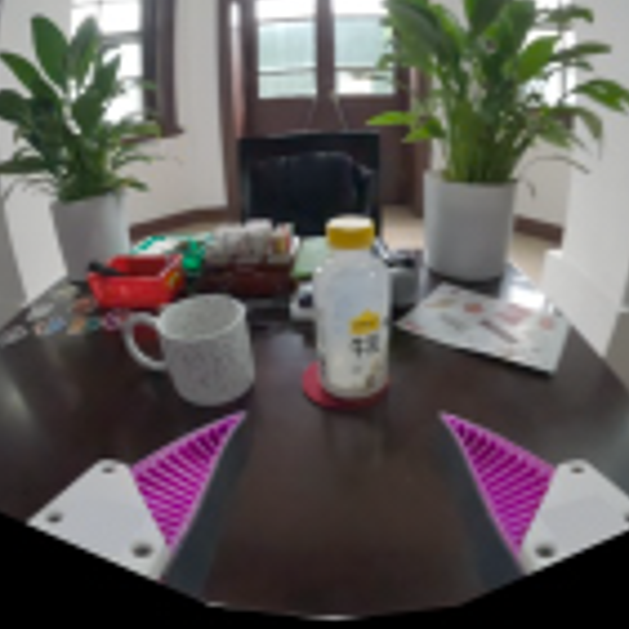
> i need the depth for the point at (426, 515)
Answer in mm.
256 mm
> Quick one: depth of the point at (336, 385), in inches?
14 in
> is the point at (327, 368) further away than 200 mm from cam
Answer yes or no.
Yes
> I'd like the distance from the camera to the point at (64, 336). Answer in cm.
49 cm
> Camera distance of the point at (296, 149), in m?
1.12 m
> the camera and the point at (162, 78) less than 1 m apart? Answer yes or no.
No
